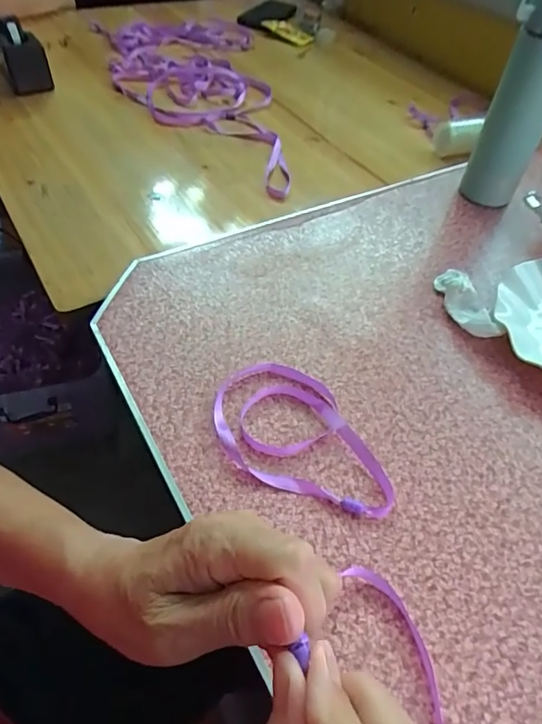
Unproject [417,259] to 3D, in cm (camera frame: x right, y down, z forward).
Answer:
(15.9, -11.1, 53.0)

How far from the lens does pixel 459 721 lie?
27.2 centimetres

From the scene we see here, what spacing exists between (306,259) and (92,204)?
0.974ft

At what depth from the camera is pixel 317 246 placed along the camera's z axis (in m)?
0.540

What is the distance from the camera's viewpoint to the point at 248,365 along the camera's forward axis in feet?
1.401

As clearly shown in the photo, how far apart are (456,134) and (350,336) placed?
0.412 m

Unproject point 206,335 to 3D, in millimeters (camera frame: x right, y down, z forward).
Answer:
(-59, -24, 446)

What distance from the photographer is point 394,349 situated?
0.446 m

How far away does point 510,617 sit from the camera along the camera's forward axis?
1.012 ft

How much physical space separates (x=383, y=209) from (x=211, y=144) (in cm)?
29.7

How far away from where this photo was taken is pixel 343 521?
34.2 centimetres

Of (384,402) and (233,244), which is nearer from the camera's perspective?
(384,402)

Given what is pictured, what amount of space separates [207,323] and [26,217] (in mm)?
297

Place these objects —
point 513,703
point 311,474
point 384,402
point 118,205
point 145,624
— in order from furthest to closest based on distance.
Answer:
point 118,205, point 384,402, point 311,474, point 513,703, point 145,624

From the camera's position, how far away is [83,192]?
63.6 cm

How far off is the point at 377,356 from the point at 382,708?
12.20 inches

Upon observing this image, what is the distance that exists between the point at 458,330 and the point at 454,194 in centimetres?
24.4

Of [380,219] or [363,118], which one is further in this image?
[363,118]

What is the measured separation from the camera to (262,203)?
63.6 cm

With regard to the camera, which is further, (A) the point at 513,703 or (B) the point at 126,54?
(B) the point at 126,54

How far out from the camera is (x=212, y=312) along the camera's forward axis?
46.6 centimetres

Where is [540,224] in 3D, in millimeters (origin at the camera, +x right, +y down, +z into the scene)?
(323, -165, 584)

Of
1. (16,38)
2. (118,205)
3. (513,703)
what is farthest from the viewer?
(16,38)
